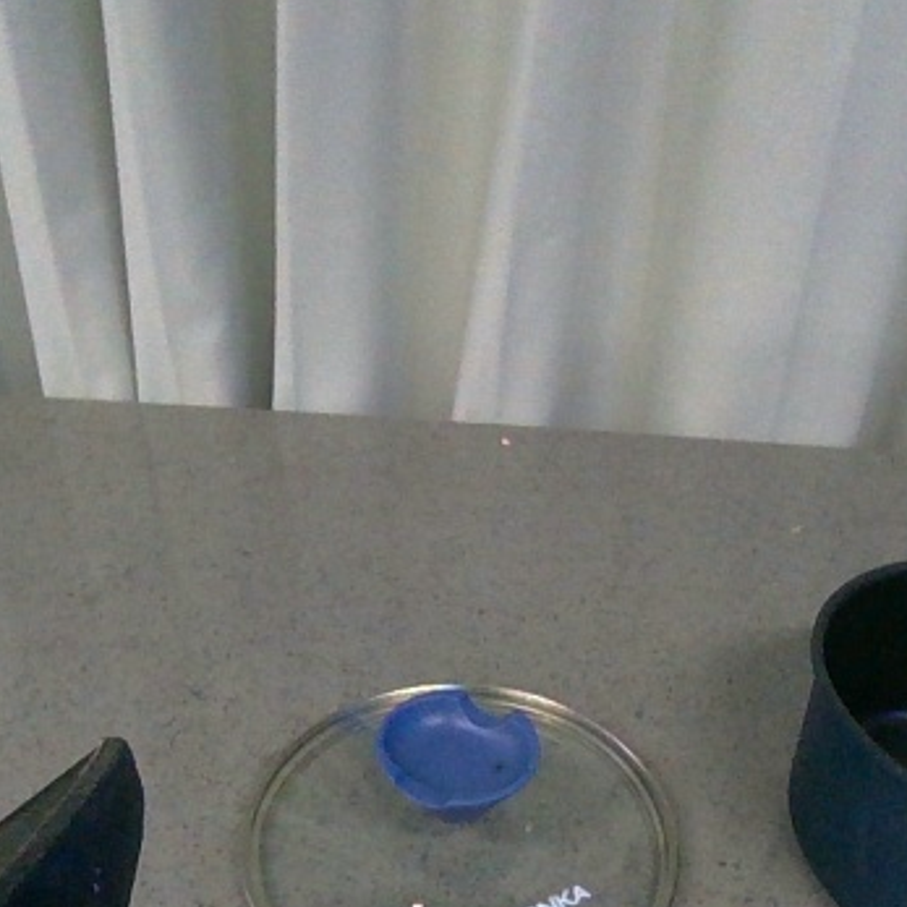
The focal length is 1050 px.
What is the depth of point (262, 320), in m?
0.736
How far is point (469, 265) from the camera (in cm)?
68.9
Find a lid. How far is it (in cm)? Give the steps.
Pixel: (429, 900)
Edges: (249, 856), (678, 856)
Size in pixels = 678 - 249 = 429 px
True size ≈ 16.6 cm
Depth = focal length · true size / size in pixels = 1050 · 16.6 / 429 = 40.6 cm
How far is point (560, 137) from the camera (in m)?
0.629
